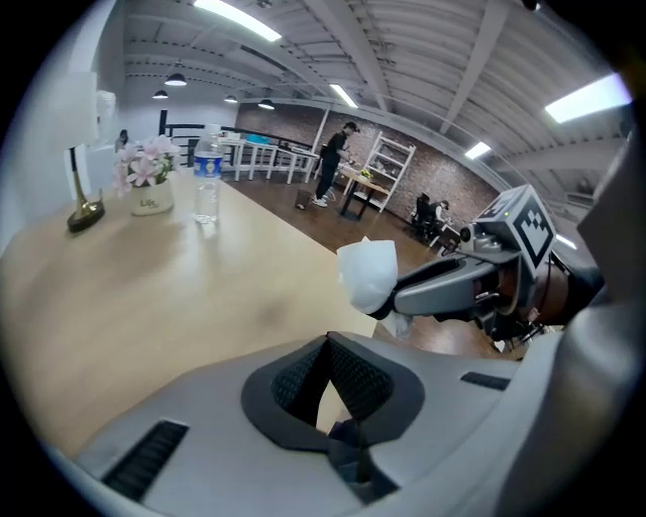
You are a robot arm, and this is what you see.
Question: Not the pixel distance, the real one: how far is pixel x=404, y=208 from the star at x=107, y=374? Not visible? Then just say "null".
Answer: null

